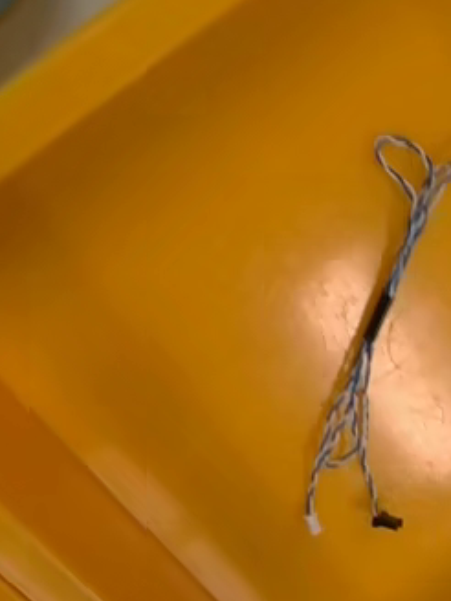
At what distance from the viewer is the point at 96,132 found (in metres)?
0.233

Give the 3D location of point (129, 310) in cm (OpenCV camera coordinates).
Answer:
(-3.4, 0.4, 25.4)

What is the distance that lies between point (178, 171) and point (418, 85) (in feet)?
0.304

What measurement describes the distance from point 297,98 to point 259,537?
6.88 inches

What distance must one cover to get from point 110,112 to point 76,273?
5.5 centimetres

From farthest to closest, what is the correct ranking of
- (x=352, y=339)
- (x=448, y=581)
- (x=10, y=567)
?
(x=448, y=581) > (x=352, y=339) > (x=10, y=567)

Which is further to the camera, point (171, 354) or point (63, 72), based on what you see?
point (171, 354)

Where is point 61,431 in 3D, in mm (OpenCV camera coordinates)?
(-59, 47, 261)

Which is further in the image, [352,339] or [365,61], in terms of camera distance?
[352,339]

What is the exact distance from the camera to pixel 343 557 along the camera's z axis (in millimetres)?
313

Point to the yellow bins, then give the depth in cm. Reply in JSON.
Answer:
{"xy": [428, 409], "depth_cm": 30.2}

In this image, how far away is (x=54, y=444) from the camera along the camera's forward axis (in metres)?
0.256

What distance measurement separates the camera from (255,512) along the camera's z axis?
0.294 m

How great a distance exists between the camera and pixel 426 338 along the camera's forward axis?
0.291 metres

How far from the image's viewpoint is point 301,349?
277mm

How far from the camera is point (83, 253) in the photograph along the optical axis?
244 millimetres

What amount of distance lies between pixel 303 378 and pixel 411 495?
0.080m

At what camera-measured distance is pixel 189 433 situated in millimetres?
275
